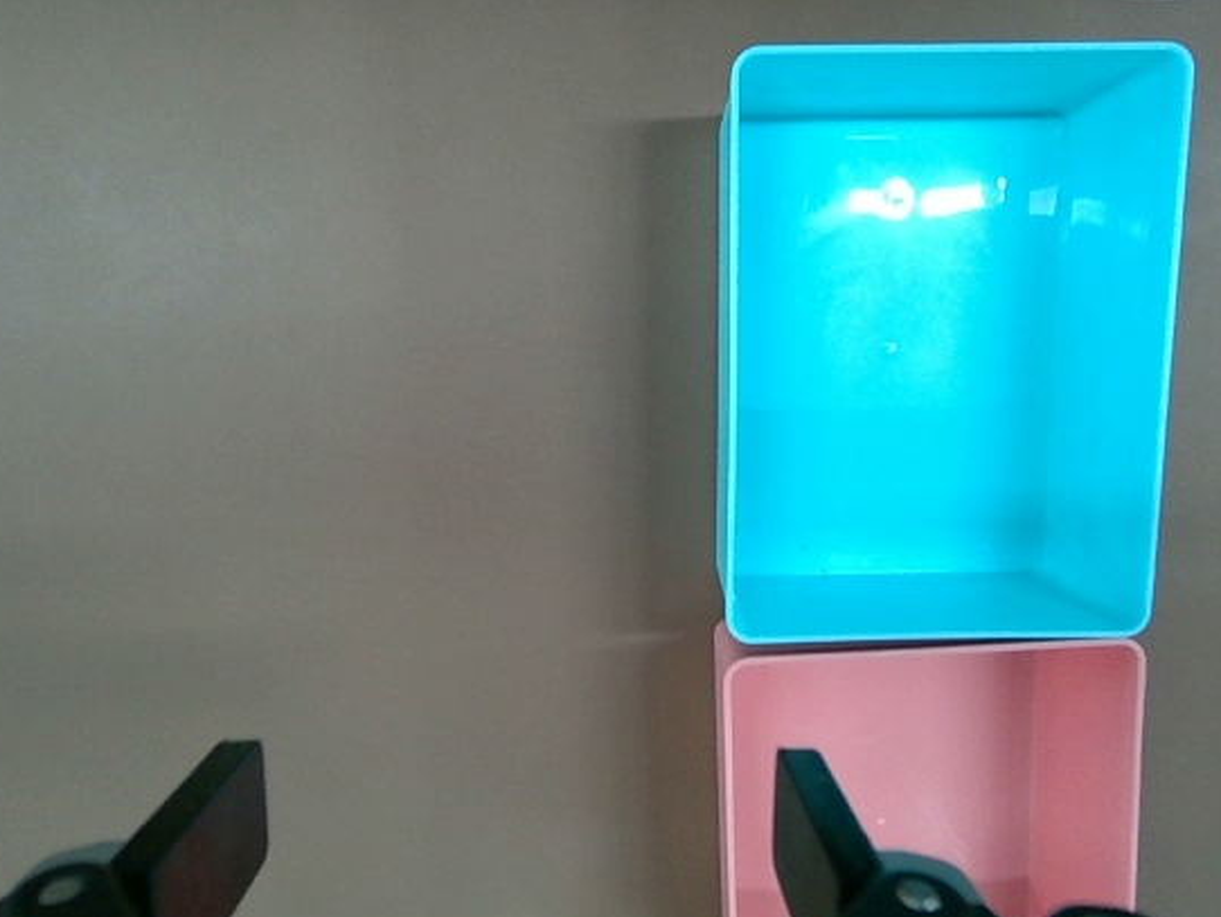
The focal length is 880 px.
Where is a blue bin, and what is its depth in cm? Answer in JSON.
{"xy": [951, 215], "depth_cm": 55.5}
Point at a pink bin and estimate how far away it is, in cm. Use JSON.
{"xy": [987, 760], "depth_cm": 59.9}
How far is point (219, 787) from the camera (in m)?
0.131
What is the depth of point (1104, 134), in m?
0.509
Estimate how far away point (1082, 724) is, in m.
0.546
